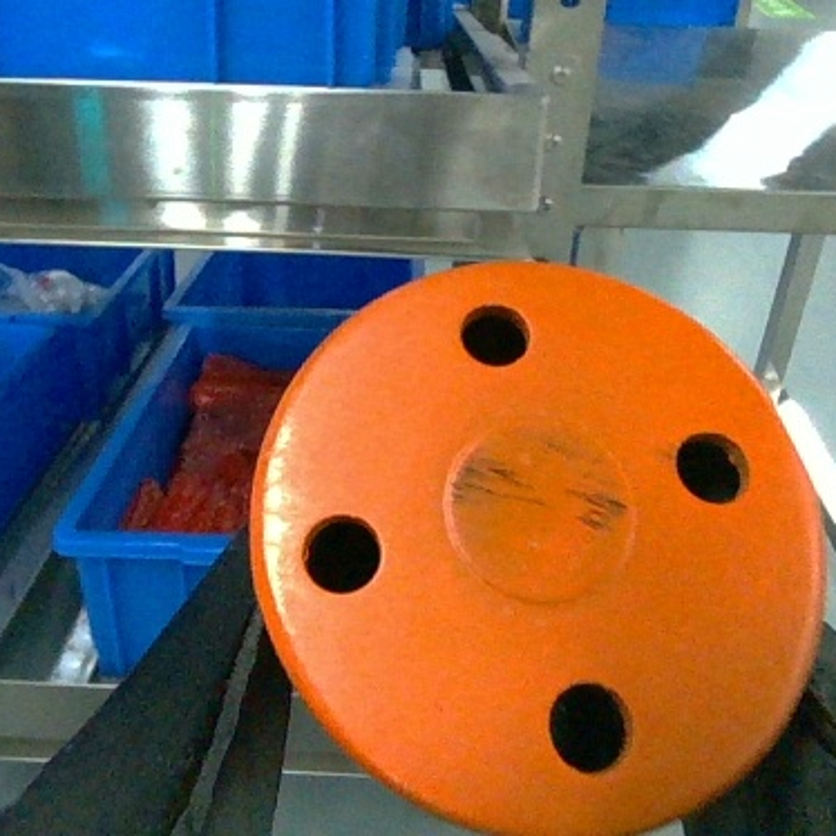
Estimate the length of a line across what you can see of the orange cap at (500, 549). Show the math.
True span ≈ 4.2 cm
Opposite edges: (255, 549), (823, 549)
Span in pixels = 823 - 255 = 568 px
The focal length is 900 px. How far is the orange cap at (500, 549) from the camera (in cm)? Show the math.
Depth = focal length * true span / span in pixels = 900 * 4.2 / 568 = 6.7 cm
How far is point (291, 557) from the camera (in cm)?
6.6
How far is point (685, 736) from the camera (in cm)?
6.4
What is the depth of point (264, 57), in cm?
50.5
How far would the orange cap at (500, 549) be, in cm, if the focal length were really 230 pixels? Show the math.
Depth = focal length * true span / span in pixels = 230 * 4.2 / 568 = 1.7 cm
